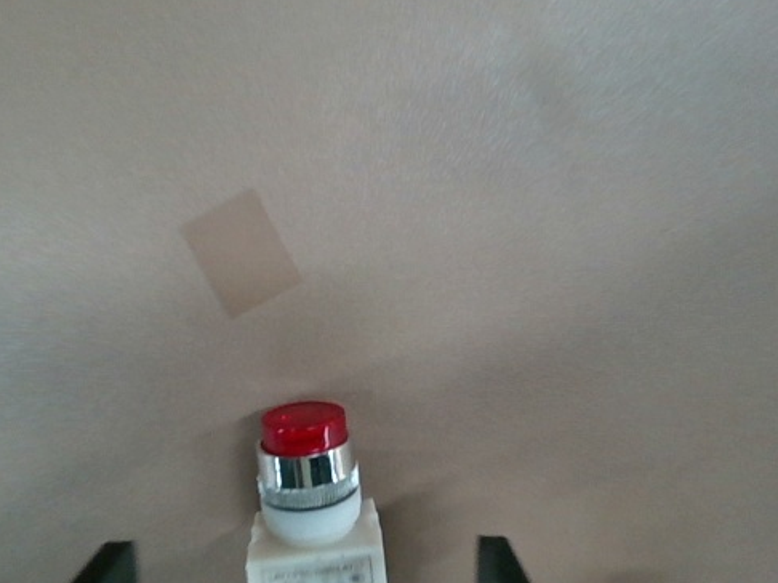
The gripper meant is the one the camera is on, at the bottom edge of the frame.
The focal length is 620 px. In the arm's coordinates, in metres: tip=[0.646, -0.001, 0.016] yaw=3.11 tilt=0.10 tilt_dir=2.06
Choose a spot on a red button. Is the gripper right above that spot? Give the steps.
Red button: at (311, 548)
Where the gripper would land: (310, 557)
Error right in the picture ≈ 0.000 m
Error up in the picture ≈ 0.002 m
Picture right, in the arm's axes = (cos(yaw), sin(yaw)) = (cos(3.11), sin(3.11)) = (-1.000, 0.032)
Picture up, in the arm's axes = (-sin(yaw), cos(yaw)) = (-0.032, -1.000)
Move = error right · picture right + error up · picture up = 0.000 · (-1.000, 0.032) + 0.002 · (-0.032, -1.000) = (0.000, -0.002) m
Target = tip + move = (0.646, -0.001) + (0.000, -0.002) = (0.646, -0.003) m
Length of the move = √(0.000² + (-0.002)²) = 0.002 m
Lined up (within 0.02 m)? 0.002 < 0.02, so yes
